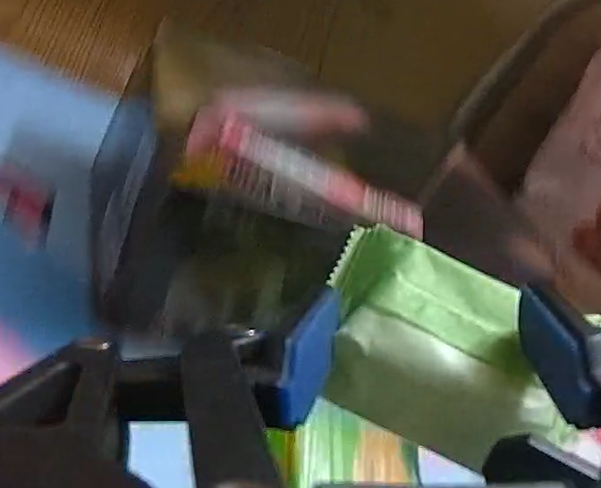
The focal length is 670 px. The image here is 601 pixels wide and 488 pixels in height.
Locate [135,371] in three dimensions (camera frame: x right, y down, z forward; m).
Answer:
(-0.025, 0.019, 0.098)

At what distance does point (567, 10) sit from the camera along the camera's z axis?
1.438ft

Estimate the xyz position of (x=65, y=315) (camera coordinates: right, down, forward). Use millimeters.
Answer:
(-93, 30, 252)

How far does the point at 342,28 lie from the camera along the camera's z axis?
420 mm

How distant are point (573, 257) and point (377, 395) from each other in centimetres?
37.1

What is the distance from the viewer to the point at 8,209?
27.3cm

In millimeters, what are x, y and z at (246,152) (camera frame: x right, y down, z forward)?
(-20, -33, 245)

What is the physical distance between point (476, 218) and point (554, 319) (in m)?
0.216

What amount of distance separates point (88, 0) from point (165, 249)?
0.221m

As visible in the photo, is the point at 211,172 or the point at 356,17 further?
the point at 356,17

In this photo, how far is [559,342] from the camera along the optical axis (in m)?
0.112

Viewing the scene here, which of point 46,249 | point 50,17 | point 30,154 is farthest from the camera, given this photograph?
point 50,17

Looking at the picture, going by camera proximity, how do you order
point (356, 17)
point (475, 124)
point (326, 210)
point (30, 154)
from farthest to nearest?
point (475, 124), point (356, 17), point (30, 154), point (326, 210)

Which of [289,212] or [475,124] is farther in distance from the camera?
[475,124]

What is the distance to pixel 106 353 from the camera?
97 mm

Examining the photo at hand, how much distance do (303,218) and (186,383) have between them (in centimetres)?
15.5

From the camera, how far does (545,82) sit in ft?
1.515

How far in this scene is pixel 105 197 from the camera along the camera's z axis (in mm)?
285

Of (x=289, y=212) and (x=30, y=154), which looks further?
(x=30, y=154)

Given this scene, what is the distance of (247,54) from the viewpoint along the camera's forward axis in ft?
1.068

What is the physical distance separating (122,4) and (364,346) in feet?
1.042

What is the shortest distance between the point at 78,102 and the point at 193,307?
0.170m

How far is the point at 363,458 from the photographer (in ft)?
0.803
